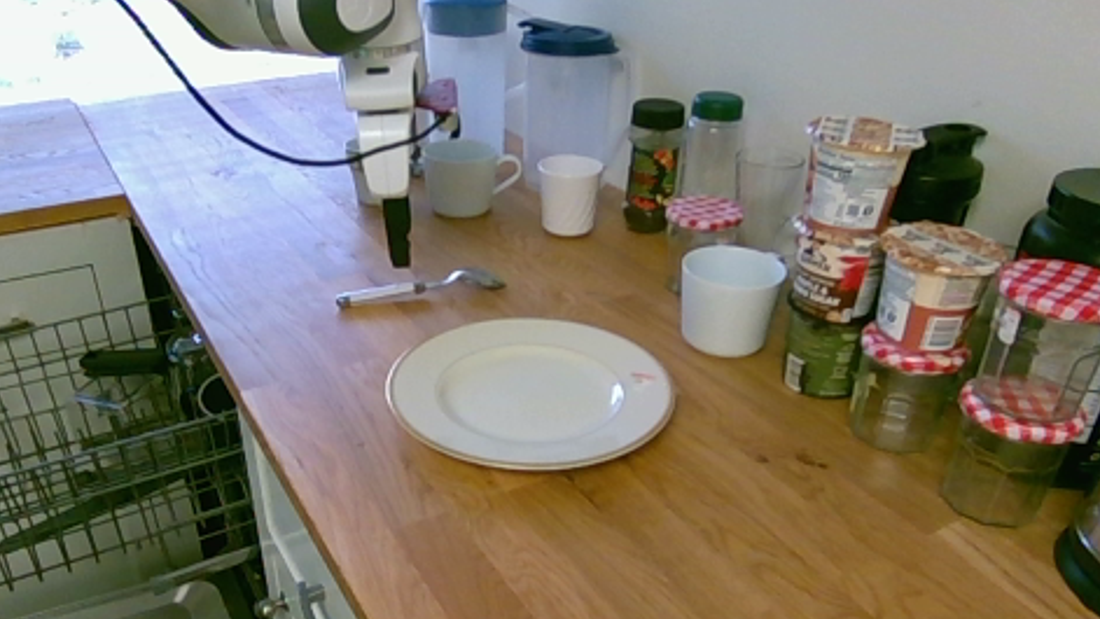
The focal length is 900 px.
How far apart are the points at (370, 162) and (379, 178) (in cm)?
1.7
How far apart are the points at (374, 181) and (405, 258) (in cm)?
11.8
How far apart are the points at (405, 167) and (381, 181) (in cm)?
2.6
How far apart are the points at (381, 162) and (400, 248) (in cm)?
12.0
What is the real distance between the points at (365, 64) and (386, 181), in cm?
10.9
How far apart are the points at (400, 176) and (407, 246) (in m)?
0.105
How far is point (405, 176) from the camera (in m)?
0.840
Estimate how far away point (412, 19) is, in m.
0.835
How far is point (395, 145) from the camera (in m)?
0.826
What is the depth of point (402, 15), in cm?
82.4
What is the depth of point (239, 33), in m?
0.782
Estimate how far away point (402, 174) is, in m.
0.838
